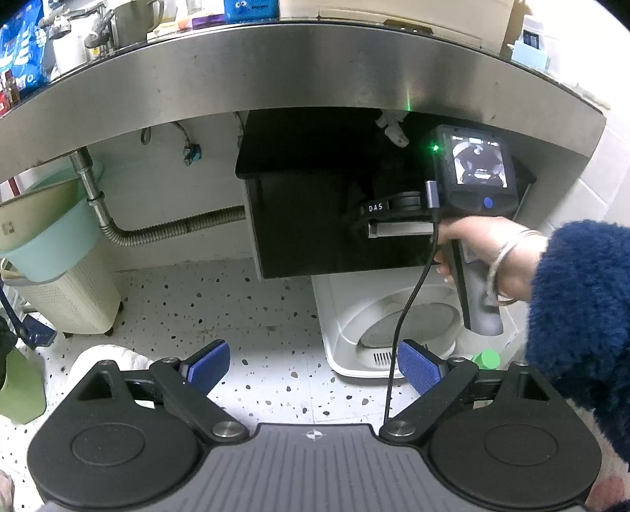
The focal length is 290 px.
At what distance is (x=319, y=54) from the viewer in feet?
0.58

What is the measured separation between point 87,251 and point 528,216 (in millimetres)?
967

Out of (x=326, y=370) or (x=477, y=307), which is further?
(x=326, y=370)

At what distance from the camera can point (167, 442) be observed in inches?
1.99

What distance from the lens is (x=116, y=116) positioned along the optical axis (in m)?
0.18

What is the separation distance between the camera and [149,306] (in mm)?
936

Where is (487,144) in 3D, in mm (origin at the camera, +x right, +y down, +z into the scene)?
(150, -113, 207)

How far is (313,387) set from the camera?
2.548 ft

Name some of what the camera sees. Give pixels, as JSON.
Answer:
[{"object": "fuzzy navy sleeve", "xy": [582, 315]}, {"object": "black cable", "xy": [397, 329]}]

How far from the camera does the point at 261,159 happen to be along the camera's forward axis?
353mm

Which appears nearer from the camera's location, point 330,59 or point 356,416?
point 330,59

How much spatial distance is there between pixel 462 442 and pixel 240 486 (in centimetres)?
4.8

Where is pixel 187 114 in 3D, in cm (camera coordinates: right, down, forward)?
(-10.7, -13.1, 20.0)

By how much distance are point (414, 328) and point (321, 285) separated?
25.8 centimetres

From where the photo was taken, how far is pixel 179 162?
0.72 metres

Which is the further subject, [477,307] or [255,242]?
[255,242]

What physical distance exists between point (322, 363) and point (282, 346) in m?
0.13

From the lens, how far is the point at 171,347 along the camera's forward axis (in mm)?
839
